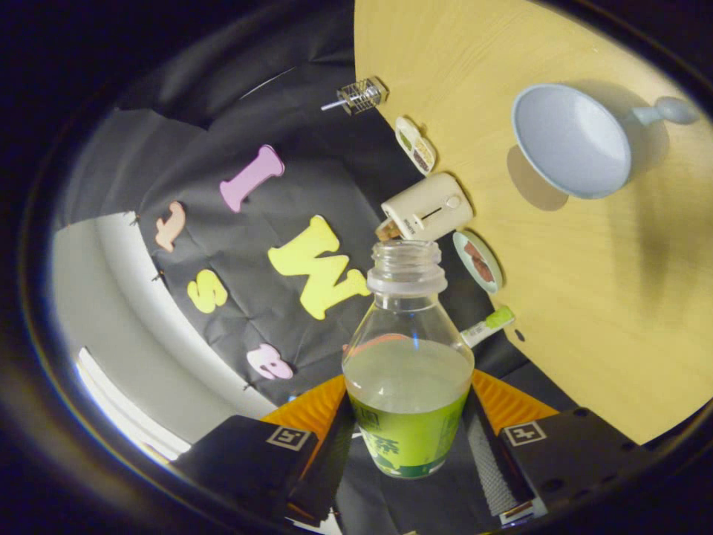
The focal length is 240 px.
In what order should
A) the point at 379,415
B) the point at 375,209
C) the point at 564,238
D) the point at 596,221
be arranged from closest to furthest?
the point at 379,415
the point at 596,221
the point at 564,238
the point at 375,209

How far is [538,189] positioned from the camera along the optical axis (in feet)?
0.78

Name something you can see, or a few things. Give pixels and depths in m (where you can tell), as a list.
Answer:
- cup (571, 140)
- table (670, 297)
- bottle (407, 357): 0.085 m

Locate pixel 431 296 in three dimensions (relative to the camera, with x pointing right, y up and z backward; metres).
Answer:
(0.029, -0.013, -0.089)

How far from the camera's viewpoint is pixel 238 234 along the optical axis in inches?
34.13

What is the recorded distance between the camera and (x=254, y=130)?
2.381 feet

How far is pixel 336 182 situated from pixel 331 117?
0.29 m

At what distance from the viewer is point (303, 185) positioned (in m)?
0.76

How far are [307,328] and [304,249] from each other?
1.169 ft

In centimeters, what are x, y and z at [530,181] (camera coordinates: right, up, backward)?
(23.1, 14.2, -24.5)

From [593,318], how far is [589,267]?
124 mm

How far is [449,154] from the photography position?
1.457 ft

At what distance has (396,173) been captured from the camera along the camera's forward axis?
69.4cm

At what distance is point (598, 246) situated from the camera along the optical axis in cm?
16.5

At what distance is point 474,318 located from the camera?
0.78 m

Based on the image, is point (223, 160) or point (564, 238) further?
point (223, 160)

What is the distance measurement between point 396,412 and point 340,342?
87.3 cm

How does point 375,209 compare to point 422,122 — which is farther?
point 375,209
